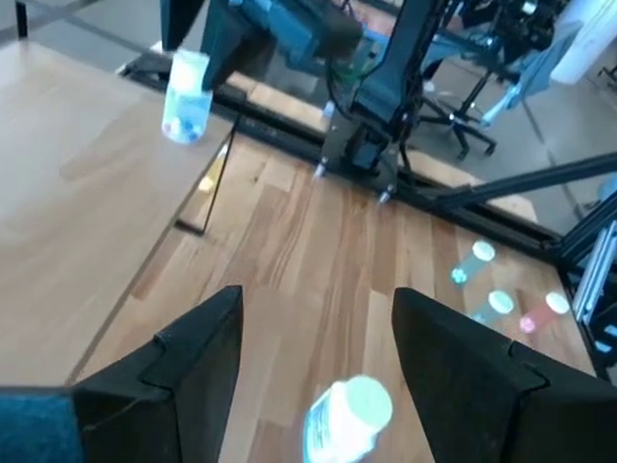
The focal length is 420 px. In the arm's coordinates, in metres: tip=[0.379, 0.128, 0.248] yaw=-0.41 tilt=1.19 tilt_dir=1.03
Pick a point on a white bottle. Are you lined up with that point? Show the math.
White bottle: pixel (187, 109)
Spot straight below the gripper: (231, 459)
Gap right in the image ≈ -0.064 m
Gap up in the image ≈ 0.222 m
Image right, in the arm's axes = (cos(yaw), sin(yaw)) = (cos(-0.41), sin(-0.41)) = (0.917, -0.399)
Image up, in the arm's axes = (-sin(yaw), cos(yaw)) = (0.399, 0.917)
Move = gap right · image right + gap up · image up = -0.064 · (0.917, -0.399) + 0.222 · (0.399, 0.917) = (0.030, 0.229) m
New position = tip + move = (0.379, 0.128) + (0.030, 0.229) = (0.409, 0.357) m
Distance to move = √(0.030² + 0.229²) = 0.231 m
Lined up (within 0.02 m)? 0.231 ≥ 0.02, so no
